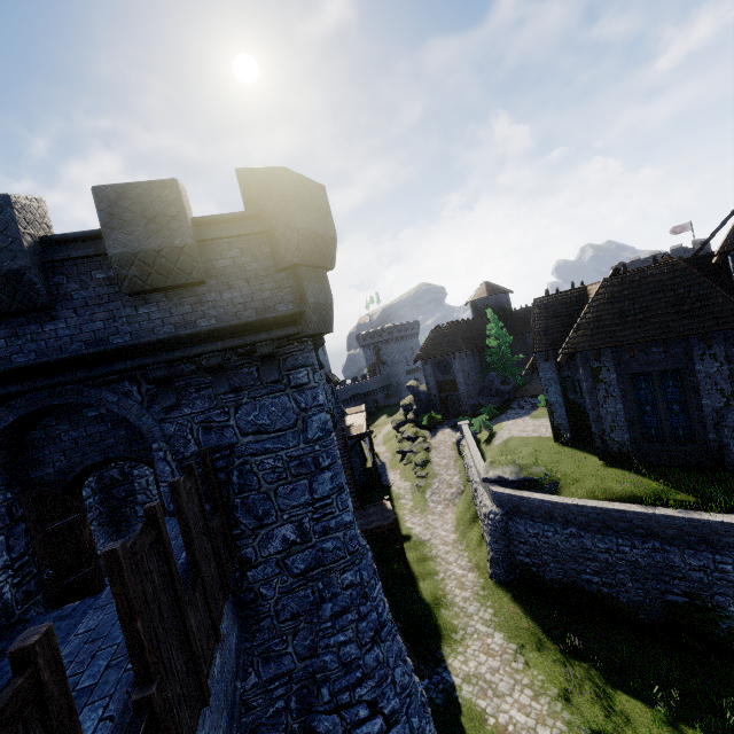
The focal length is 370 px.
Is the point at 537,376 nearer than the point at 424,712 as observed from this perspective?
No

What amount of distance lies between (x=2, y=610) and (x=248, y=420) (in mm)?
5149

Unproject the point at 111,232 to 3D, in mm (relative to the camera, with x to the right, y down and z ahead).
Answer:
(-4319, -2281, 6211)

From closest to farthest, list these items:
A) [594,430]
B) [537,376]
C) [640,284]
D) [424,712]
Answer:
[424,712] < [640,284] < [594,430] < [537,376]

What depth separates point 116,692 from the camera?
300cm

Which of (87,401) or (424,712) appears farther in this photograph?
(424,712)

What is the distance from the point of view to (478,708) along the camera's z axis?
13047 mm

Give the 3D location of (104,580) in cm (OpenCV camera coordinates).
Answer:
(-583, 476, 816)

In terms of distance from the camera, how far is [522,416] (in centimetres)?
3119

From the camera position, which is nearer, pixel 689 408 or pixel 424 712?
pixel 424 712

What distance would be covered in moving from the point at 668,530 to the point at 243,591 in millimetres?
14977

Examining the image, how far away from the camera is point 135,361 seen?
677 centimetres

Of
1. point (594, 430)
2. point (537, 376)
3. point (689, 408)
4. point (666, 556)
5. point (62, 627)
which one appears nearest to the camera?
point (62, 627)

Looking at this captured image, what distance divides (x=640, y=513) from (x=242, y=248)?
1662 cm

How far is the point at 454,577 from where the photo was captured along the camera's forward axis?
1997 centimetres

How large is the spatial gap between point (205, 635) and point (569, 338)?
1935cm

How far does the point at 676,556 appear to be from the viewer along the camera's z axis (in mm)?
13117

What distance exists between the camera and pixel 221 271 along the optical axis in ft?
23.3

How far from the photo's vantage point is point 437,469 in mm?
32250

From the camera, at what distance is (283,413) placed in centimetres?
782

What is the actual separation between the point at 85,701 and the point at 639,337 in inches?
794

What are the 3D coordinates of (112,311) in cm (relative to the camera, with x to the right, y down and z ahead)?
(-459, -100, 663)

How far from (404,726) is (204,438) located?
751 cm
